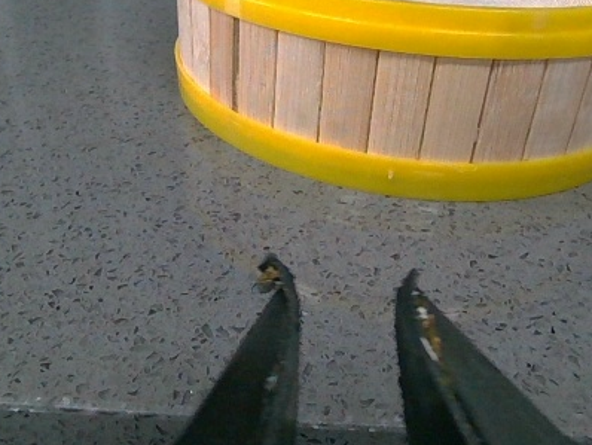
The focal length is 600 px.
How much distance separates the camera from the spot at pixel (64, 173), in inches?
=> Roughly 8.4 inches.
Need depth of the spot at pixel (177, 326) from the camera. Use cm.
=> About 15.9 centimeters.
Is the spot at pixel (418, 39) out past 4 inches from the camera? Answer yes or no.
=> yes
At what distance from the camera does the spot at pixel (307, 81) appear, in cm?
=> It's roughly 20.0 centimeters from the lens.
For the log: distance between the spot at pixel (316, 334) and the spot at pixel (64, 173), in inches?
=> Close to 4.5 inches.
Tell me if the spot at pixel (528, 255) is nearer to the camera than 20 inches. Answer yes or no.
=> yes
